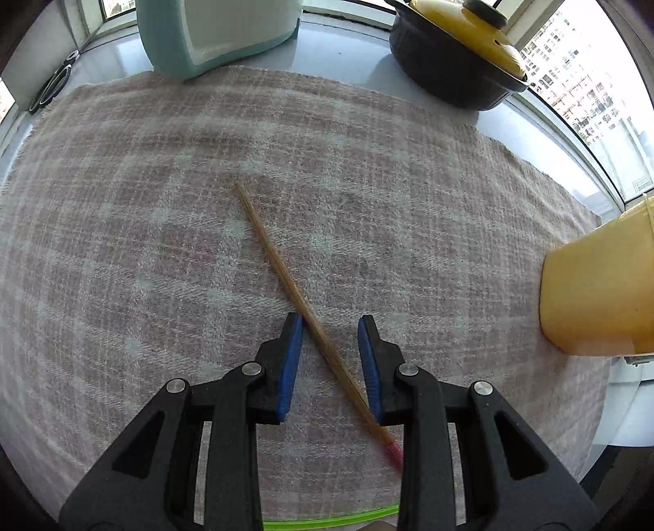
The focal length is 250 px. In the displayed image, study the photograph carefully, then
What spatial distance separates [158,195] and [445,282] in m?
0.189

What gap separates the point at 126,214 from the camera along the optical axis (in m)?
0.118

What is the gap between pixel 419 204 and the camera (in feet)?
0.527

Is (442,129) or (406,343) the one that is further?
(442,129)

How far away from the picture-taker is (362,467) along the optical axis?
0.111 metres

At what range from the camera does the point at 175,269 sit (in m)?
0.119

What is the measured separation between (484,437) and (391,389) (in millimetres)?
34

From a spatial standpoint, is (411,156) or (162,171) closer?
(162,171)

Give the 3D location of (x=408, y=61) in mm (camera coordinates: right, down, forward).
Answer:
(82, -200, 189)

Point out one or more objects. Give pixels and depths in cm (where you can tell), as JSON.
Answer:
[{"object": "wooden chopstick", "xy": [285, 281], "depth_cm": 12.8}, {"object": "teal-and-white appliance", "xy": [213, 32]}, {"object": "pink checked cloth", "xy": [163, 244], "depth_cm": 12.0}, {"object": "yellow lid", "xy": [469, 32]}]

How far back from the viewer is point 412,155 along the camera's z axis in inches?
6.73

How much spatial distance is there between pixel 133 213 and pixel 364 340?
0.491ft

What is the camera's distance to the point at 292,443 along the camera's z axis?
10.9 cm

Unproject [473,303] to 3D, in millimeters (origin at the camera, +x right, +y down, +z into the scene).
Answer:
(100, 31, 151)

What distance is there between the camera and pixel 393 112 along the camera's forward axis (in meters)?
0.181

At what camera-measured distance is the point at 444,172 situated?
174 millimetres

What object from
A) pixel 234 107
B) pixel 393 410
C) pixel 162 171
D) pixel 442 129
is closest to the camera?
pixel 393 410

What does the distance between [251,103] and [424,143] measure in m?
0.138
